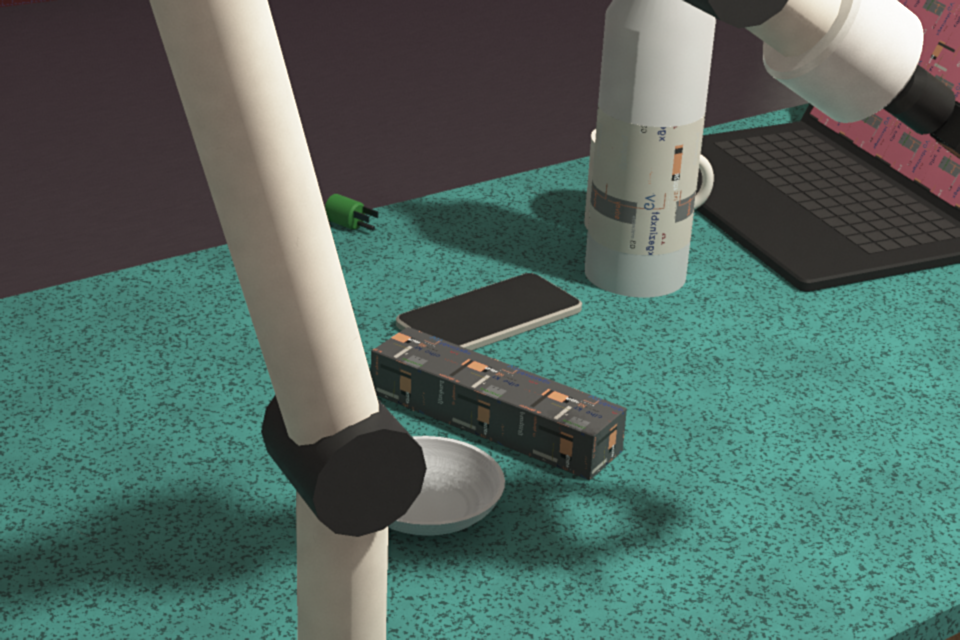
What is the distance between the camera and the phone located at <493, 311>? 1.38 m
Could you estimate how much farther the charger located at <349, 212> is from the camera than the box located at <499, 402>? 0.30 m
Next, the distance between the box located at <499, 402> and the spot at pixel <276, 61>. 0.51 m
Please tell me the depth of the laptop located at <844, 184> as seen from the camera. 1.62 m
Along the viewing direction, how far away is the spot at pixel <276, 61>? 0.73 m
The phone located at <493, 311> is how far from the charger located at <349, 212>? 0.20 m
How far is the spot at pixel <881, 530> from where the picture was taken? 1.14 m
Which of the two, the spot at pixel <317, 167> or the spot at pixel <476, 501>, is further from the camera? the spot at pixel <317, 167>
